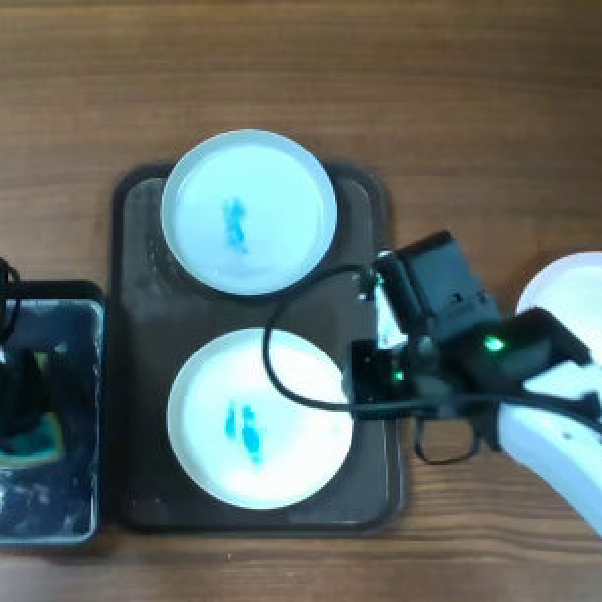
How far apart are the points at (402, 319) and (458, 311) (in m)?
0.048
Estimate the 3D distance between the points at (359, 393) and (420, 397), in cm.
5.8
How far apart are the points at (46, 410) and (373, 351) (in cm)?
29.1
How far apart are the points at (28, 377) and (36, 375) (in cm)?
0.7
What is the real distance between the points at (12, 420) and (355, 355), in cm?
30.6
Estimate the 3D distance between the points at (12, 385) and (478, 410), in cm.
39.9
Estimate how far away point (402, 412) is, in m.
0.729
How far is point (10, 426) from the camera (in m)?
0.798
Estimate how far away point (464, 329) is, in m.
0.612
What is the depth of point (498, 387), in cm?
53.9
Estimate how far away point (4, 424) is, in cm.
79.6
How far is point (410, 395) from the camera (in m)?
0.692
